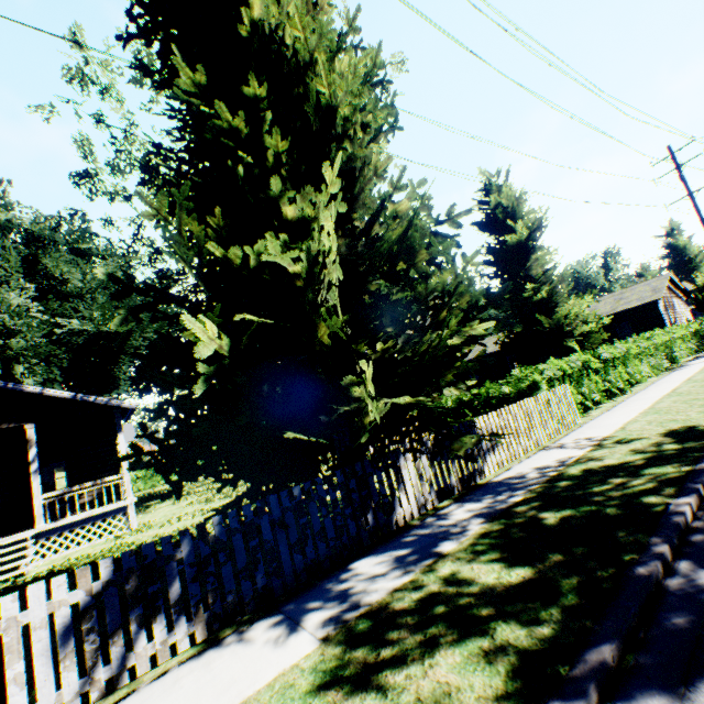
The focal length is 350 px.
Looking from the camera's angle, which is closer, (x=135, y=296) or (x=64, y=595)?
(x=64, y=595)

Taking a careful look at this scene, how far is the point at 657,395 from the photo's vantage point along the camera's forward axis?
1188 centimetres

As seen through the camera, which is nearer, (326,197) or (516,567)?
(516,567)

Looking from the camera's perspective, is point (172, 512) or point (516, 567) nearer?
point (516, 567)

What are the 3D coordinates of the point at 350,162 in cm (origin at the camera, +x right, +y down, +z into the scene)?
(-3, -351, 652)

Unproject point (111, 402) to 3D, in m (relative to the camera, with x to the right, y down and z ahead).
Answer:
(-8.93, 1.86, 13.08)

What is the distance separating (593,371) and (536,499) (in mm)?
10811

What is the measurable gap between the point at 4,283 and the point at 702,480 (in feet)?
128

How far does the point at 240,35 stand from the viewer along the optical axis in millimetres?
7203

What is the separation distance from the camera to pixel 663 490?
4707 millimetres

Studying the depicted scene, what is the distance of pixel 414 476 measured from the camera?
21.4ft

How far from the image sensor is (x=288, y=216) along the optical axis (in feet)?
19.1

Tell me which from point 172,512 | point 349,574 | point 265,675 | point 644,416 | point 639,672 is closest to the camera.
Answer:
point 639,672

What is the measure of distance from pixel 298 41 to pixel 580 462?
9509mm

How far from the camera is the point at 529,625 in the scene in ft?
9.50

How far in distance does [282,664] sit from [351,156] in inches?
286

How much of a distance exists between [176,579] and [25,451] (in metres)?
16.8

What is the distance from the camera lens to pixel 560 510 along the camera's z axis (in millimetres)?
4895

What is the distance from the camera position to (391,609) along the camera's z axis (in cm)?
361

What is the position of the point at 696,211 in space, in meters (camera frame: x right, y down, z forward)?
(18.74, -7.62, 19.12)

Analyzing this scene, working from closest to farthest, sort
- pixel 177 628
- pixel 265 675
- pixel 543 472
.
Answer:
pixel 265 675
pixel 177 628
pixel 543 472

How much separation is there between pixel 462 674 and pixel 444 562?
176cm

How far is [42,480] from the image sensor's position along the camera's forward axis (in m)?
22.7
